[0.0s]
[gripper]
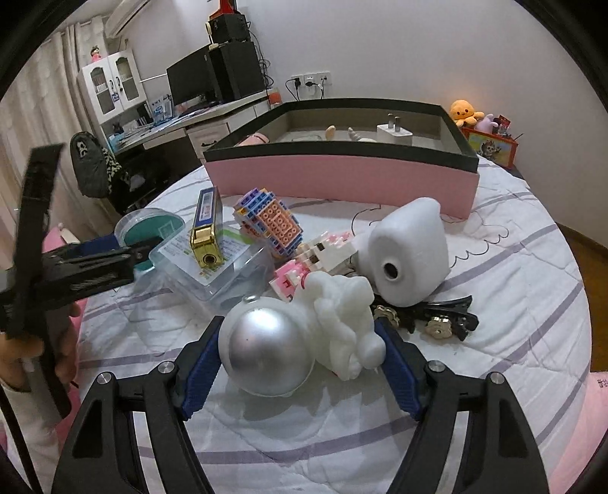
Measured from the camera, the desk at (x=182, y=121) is 1.014 meters away.
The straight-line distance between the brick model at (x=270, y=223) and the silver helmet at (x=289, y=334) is 0.073 meters.
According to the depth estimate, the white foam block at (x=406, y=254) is 0.094 meters from the camera.
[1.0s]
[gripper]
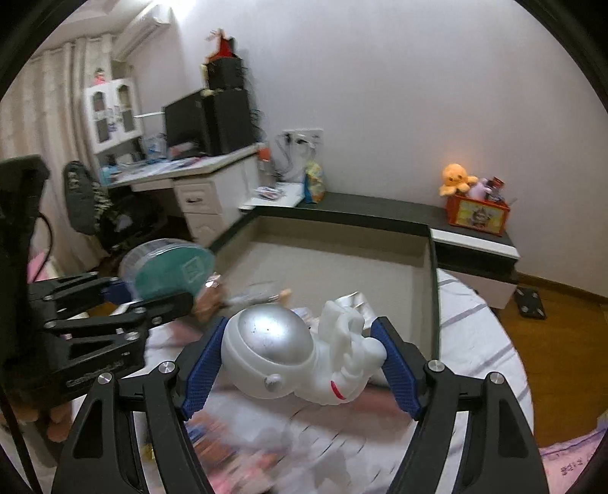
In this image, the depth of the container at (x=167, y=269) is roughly 0.133 meters.
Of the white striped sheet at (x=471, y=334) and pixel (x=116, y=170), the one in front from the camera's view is the white striped sheet at (x=471, y=334).
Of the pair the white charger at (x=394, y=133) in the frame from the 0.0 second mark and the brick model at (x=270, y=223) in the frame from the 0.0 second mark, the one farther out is the white charger.
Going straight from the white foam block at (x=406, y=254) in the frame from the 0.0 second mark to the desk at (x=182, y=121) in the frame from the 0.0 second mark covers 1.386 meters.
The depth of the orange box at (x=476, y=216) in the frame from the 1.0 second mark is 0.866 meters.
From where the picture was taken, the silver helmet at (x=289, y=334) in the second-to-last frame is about 0.087 meters away.
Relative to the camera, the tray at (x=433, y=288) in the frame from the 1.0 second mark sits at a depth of 0.204 meters.
